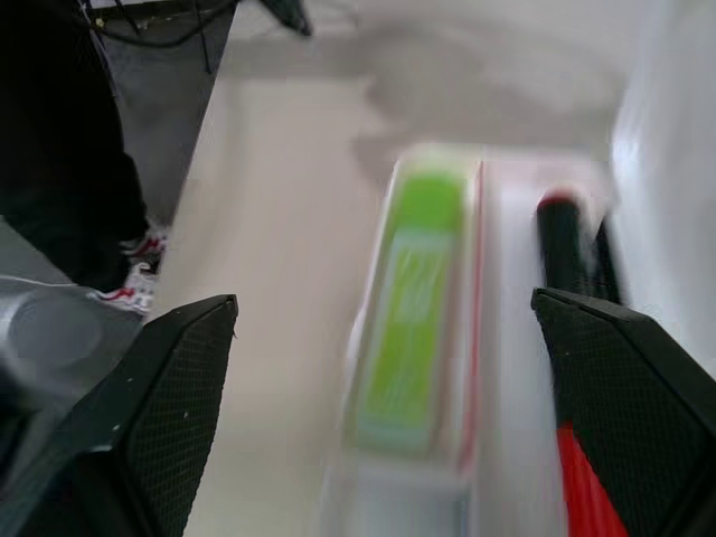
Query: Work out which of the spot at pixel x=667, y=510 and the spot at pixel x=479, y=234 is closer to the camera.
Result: The spot at pixel x=667, y=510.
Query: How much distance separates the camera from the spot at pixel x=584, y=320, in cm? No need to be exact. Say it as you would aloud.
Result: Eight centimetres.
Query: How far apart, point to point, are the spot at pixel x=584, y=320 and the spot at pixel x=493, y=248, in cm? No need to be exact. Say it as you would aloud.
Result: Ten centimetres.
